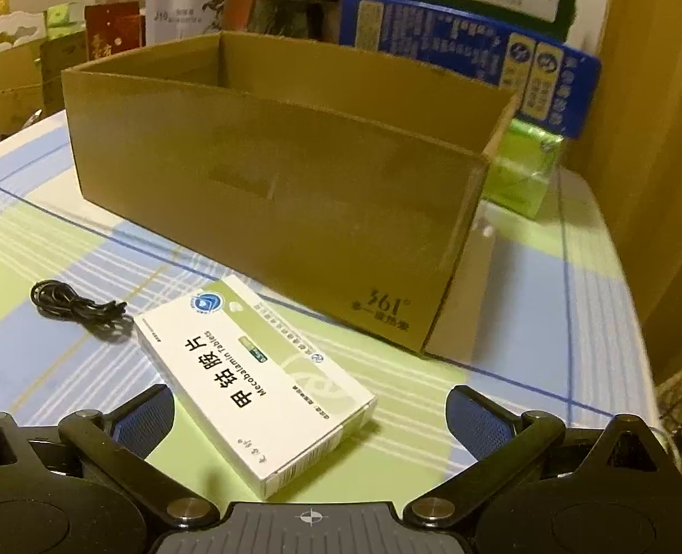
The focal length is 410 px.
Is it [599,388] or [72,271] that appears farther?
[72,271]

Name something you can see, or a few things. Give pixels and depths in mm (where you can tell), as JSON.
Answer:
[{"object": "medicine box", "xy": [256, 382], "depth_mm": 191}, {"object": "checked tablecloth", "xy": [511, 400]}]

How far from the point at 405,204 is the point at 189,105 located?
0.138 m

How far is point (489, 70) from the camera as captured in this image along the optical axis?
1.179 ft

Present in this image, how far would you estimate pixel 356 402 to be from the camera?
7.51 inches

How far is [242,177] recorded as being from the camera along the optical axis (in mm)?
234

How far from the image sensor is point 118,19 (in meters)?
0.456

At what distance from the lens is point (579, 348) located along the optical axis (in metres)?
0.272

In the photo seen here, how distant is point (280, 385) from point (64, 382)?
12.7 cm

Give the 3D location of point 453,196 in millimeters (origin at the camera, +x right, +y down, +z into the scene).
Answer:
(52, -37, 183)

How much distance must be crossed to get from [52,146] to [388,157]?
46.9 centimetres

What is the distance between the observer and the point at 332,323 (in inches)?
10.37

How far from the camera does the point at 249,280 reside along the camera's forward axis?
282mm

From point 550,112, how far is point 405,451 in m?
0.339

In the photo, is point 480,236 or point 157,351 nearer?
point 157,351

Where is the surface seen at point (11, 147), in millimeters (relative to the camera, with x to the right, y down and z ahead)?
(-441, -181, 415)

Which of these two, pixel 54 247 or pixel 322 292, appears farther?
pixel 54 247

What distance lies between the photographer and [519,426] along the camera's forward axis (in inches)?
3.55
